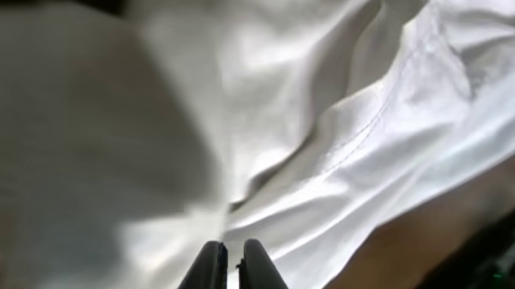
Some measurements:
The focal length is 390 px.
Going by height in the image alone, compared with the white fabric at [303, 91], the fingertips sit lower.
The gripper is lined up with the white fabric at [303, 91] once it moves 33 mm right and 12 mm up.
